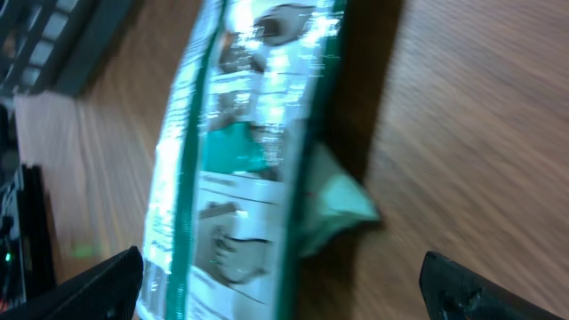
### Which side of the fingers is the packet at 229,230 on, and how far over?
[1] right: 22 mm [2] left: 22 mm
[2] left: 22 mm

### What is the forward (approach-axis) distance from the jaw tips to the packet at 229,230?
[1] 53 mm [2] 28 mm [3] 15 mm
[2] 28 mm

